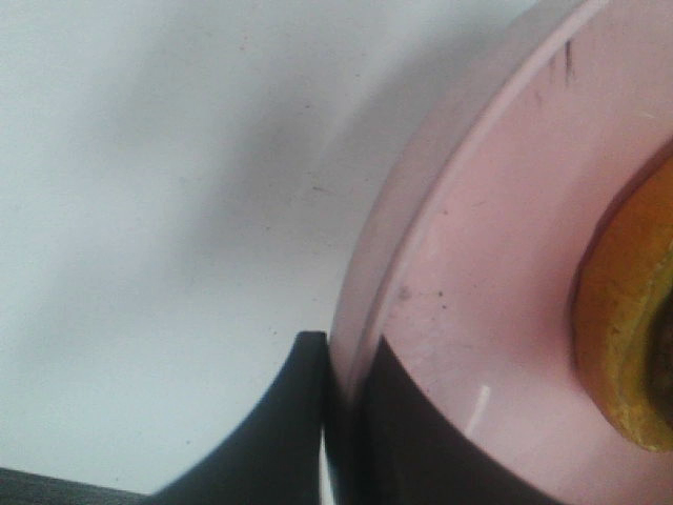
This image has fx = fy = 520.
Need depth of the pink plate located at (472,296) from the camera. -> 11.5 centimeters
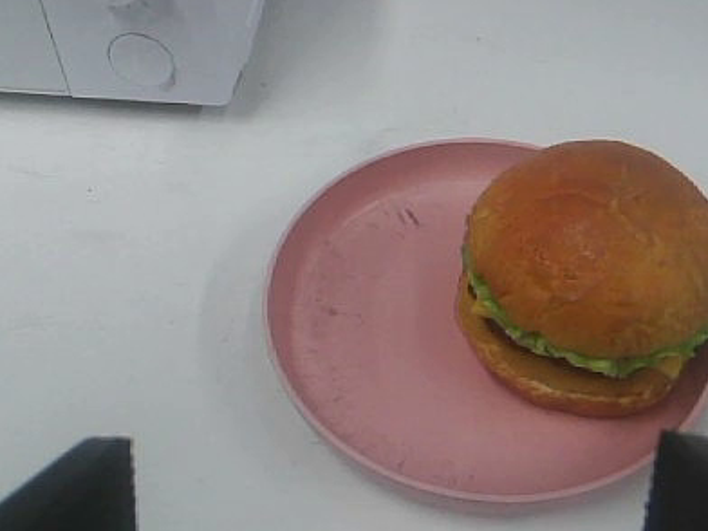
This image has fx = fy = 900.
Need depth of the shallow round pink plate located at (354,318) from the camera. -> 43.7 centimeters
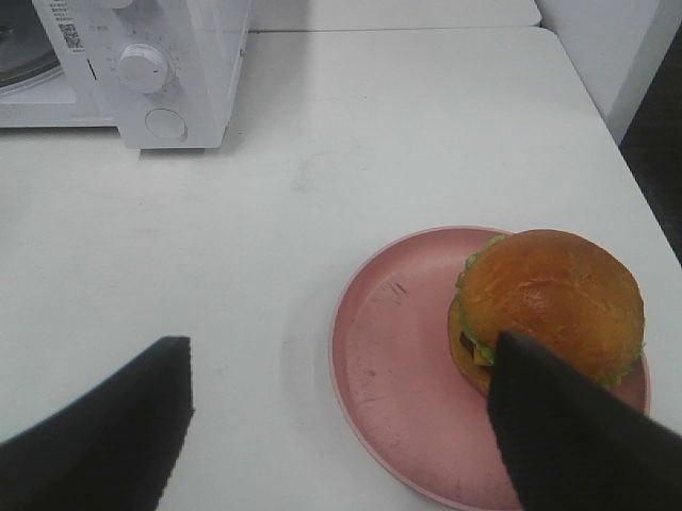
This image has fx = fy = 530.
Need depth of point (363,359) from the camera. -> 37.9 centimeters
